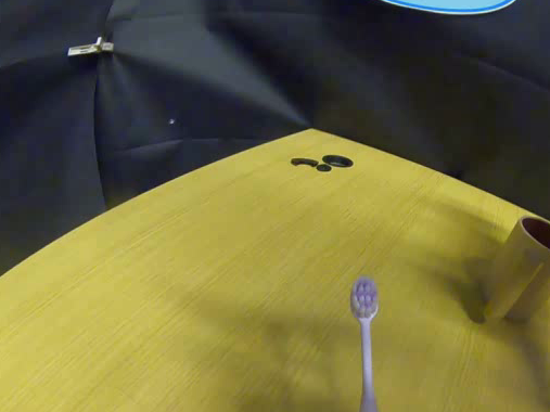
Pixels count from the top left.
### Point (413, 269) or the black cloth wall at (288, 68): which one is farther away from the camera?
the black cloth wall at (288, 68)

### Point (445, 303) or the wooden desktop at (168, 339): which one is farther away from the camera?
point (445, 303)

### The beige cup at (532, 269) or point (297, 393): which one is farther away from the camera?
the beige cup at (532, 269)

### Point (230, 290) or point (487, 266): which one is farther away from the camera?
point (487, 266)

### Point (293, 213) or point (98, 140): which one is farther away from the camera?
point (98, 140)

